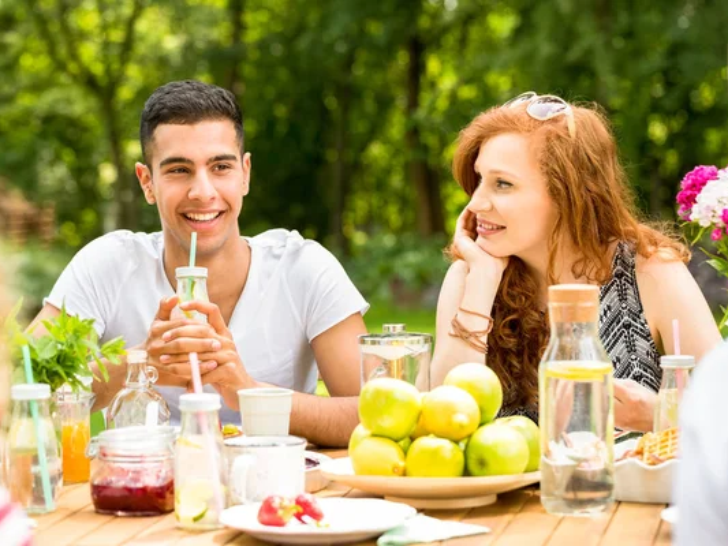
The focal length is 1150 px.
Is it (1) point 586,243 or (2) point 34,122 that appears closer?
(1) point 586,243

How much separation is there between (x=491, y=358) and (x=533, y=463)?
947 mm

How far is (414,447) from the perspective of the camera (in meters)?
2.13

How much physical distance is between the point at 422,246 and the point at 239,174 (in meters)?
11.5

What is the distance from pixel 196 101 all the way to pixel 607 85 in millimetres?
9209

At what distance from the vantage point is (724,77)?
1279 cm

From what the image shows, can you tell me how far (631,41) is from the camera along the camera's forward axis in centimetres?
1264

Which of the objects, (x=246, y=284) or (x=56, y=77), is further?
(x=56, y=77)

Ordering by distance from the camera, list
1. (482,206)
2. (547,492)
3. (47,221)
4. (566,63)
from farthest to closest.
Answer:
(47,221), (566,63), (482,206), (547,492)

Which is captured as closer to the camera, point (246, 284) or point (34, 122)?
point (246, 284)

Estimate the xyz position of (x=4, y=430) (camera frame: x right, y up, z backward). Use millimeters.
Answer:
(-686, -301, -2204)

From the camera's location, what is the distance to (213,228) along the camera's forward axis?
333cm

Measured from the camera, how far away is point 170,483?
2.14m

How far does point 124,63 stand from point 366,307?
46.0 feet

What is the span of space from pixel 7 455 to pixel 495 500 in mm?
919

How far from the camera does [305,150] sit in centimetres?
1751

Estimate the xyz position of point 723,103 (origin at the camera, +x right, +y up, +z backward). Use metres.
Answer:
(4.02, 1.90, -12.87)

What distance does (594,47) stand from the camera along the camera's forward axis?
1198 centimetres

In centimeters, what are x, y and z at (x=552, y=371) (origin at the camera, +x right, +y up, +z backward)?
(34, -18, -205)

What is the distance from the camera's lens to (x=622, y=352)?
3087mm

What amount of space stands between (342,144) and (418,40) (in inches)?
88.4

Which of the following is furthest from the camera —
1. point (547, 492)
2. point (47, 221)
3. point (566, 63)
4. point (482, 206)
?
point (47, 221)

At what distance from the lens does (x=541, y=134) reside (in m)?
3.11
